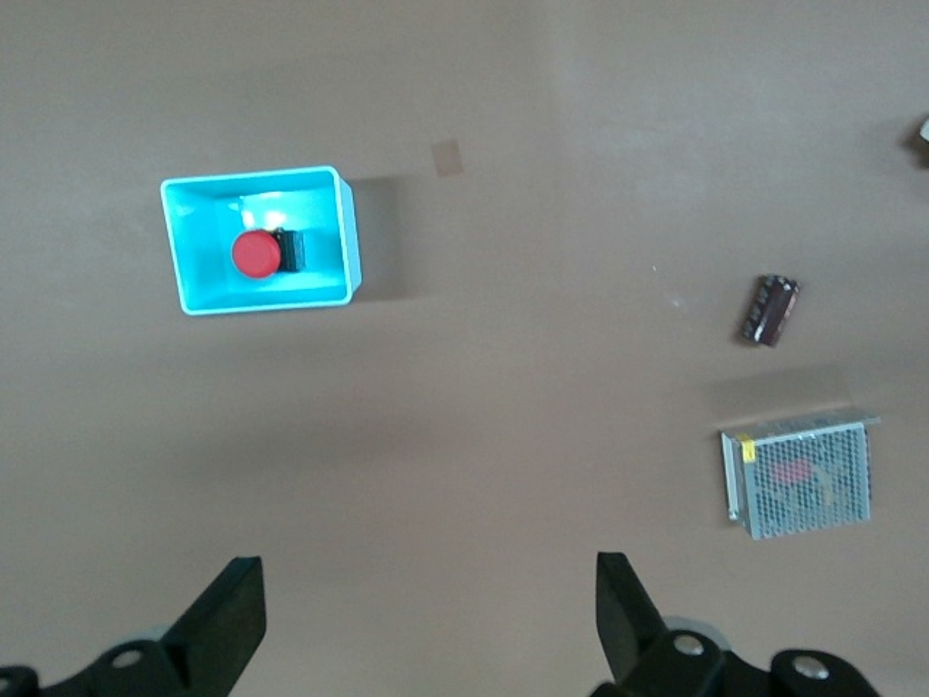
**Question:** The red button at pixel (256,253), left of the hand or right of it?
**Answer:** left

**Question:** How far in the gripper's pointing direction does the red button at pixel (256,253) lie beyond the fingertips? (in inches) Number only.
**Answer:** 11.5

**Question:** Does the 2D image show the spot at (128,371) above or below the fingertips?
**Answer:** above

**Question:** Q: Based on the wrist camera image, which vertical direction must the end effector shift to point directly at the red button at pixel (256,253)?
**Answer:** up

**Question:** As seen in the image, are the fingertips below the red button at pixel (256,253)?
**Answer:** yes

